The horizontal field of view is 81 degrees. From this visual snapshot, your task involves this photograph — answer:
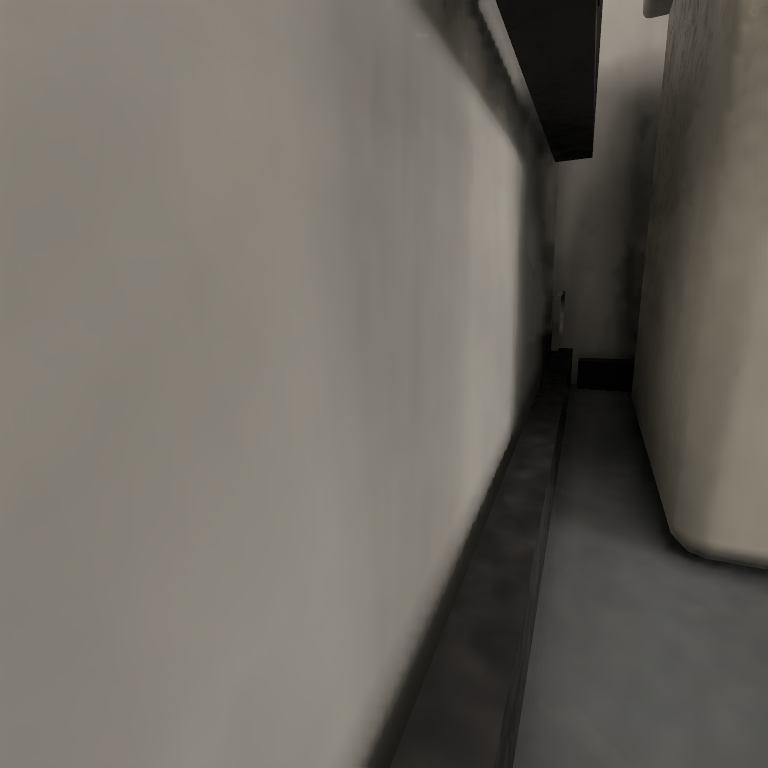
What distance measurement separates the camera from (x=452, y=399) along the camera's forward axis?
1.453ft

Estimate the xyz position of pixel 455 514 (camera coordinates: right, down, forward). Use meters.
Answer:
(0.077, 0.140, 0.485)

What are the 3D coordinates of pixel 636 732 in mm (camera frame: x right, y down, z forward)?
(243, 336, 435)

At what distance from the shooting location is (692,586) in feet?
2.043

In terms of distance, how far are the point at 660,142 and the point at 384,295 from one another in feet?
3.784

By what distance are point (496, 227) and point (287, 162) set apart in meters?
0.463

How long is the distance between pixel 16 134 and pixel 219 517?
0.121 meters

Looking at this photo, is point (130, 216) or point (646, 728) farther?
point (646, 728)

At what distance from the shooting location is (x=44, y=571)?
0.108 m

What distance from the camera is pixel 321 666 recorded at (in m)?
0.236

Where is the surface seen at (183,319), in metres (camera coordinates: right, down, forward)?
(-0.063, -0.020, 0.141)

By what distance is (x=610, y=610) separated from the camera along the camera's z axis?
587 millimetres

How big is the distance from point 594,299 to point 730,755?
4.512 ft

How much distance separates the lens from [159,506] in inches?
5.39

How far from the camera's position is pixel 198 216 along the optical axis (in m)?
0.144

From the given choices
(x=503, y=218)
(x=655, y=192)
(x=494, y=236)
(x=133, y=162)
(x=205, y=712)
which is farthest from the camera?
(x=655, y=192)

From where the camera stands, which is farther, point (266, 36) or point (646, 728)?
point (646, 728)

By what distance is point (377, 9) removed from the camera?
24.6 cm

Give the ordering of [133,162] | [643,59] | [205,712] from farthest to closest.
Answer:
[643,59] → [205,712] → [133,162]

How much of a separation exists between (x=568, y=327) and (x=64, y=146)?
1.688m

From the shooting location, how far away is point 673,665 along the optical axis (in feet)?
1.655

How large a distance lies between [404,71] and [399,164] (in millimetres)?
58

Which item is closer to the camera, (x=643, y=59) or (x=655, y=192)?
(x=655, y=192)
